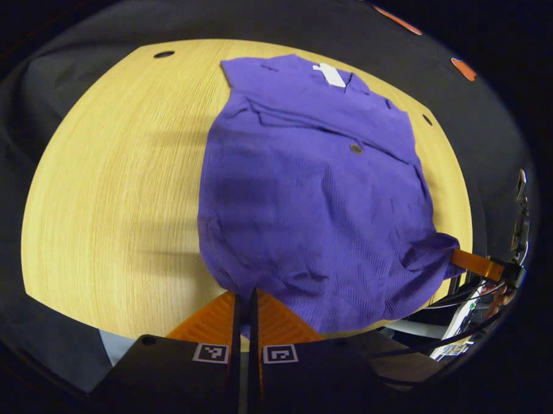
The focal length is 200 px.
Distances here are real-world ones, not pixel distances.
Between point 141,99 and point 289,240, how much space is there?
0.35 meters

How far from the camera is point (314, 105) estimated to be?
0.30 metres

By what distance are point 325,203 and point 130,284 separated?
261 mm

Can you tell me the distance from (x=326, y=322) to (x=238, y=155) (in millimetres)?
249

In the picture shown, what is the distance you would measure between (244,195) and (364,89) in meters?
0.47

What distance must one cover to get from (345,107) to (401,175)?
17.6cm

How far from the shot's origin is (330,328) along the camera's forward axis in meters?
0.17

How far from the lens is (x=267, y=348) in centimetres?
6.2

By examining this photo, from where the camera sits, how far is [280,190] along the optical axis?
226 mm

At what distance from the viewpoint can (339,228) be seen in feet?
0.75

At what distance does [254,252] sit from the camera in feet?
0.64

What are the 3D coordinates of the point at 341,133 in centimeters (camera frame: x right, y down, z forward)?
(11.1, -13.6, 28.8)

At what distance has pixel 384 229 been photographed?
0.817 ft

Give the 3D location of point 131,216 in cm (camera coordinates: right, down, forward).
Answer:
(-17.0, 1.1, 18.4)

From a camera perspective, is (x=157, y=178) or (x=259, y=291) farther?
(x=157, y=178)

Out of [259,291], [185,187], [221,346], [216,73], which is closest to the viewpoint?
[221,346]

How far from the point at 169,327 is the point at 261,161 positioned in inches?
10.23

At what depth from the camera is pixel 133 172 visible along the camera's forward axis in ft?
0.64

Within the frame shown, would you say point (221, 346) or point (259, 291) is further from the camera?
point (259, 291)

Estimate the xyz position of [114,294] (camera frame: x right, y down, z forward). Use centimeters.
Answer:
(-18.9, 11.9, 14.9)

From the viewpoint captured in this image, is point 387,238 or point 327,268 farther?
point 387,238

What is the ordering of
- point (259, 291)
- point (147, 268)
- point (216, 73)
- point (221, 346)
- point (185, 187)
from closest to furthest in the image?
1. point (221, 346)
2. point (259, 291)
3. point (147, 268)
4. point (185, 187)
5. point (216, 73)

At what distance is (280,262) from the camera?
0.19 meters
